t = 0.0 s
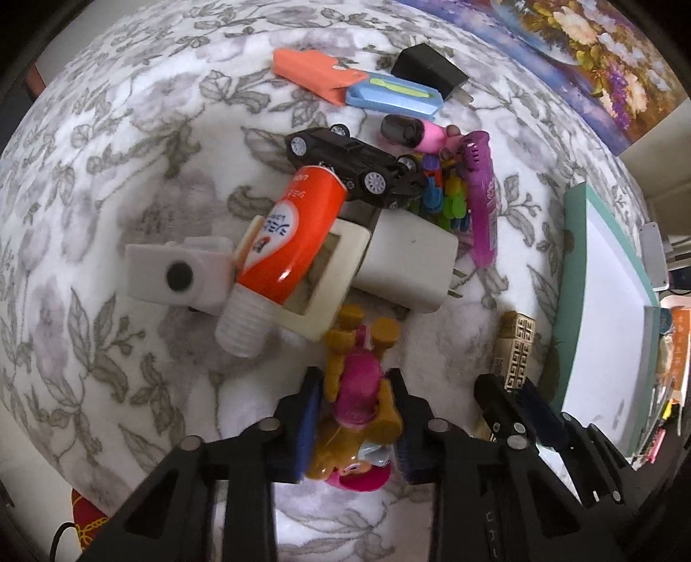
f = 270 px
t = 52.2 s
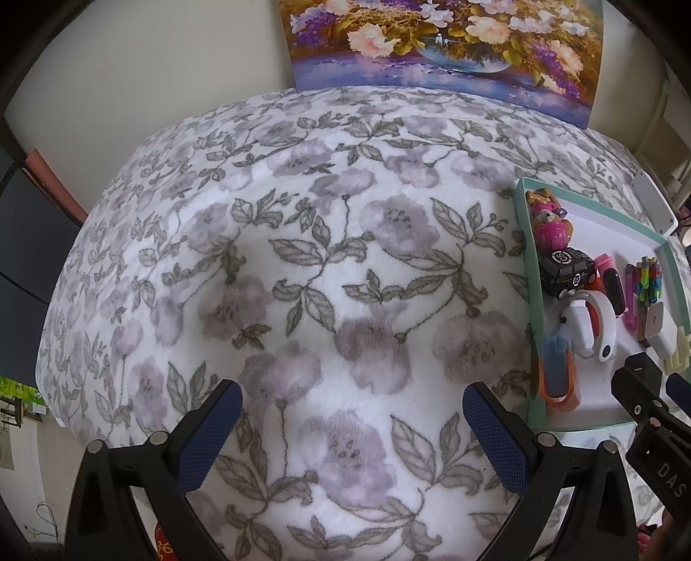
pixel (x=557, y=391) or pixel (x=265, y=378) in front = pixel (x=557, y=391)
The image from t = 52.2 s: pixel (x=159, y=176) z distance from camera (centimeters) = 34.2
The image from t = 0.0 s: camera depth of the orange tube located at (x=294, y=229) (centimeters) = 8.6
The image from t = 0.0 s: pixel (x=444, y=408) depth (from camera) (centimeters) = 13.7
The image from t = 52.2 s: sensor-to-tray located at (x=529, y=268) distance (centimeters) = 18.7
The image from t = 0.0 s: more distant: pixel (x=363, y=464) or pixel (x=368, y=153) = pixel (x=368, y=153)
